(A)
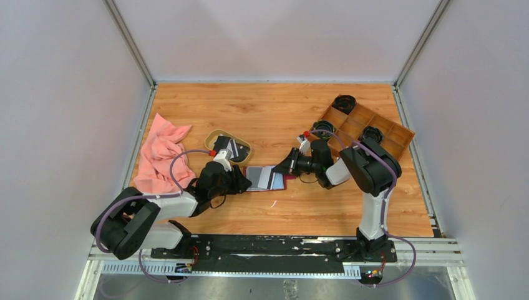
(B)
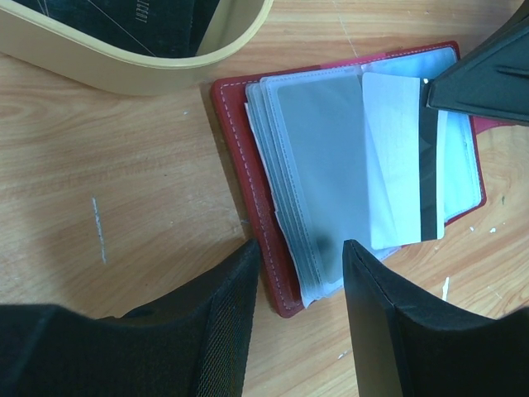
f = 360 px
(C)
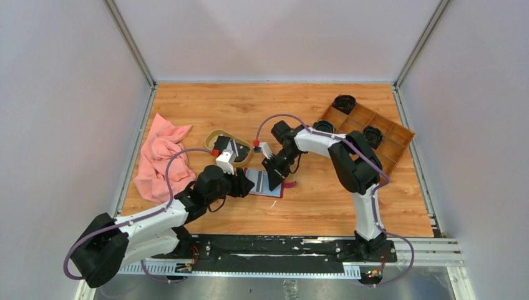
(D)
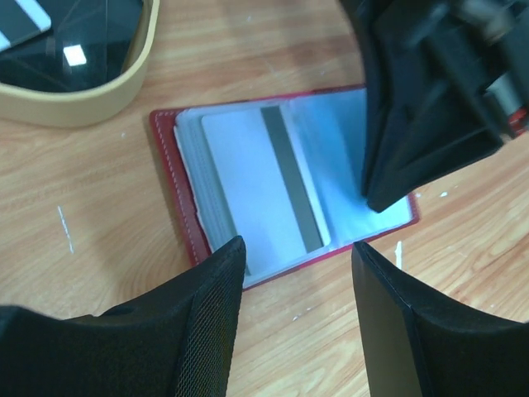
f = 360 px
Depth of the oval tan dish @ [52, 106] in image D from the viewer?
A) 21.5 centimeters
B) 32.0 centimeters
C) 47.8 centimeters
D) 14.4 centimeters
D
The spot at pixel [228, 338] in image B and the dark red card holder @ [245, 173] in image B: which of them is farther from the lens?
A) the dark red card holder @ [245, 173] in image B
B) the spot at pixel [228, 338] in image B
A
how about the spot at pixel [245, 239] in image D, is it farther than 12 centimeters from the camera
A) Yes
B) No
A
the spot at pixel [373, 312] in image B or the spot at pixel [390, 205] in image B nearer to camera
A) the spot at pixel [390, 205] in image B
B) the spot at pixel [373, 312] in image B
B
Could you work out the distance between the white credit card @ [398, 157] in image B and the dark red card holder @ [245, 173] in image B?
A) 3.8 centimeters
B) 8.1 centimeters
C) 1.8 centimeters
B
